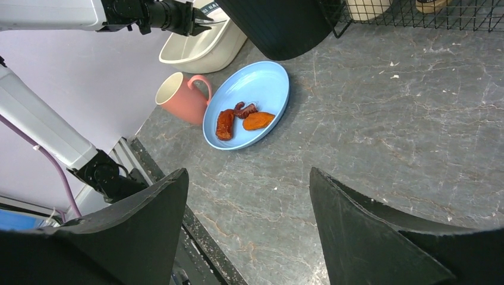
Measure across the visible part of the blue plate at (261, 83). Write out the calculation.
Actual size: about 19.8 cm
Edges: (209, 144), (285, 68)
Size in pixels = sqrt((285 - 209)^2 + (144 - 68)^2) = 107 px
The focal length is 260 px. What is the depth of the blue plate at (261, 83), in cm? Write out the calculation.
Distance = focal length * actual size / size in pixels = 260 * 19.8 / 107 = 48.1 cm
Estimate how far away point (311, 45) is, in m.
0.48
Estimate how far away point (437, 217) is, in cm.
25.5
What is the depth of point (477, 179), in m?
0.25
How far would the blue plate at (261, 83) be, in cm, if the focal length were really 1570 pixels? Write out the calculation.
Distance = focal length * actual size / size in pixels = 1570 * 19.8 / 107 = 290.5 cm
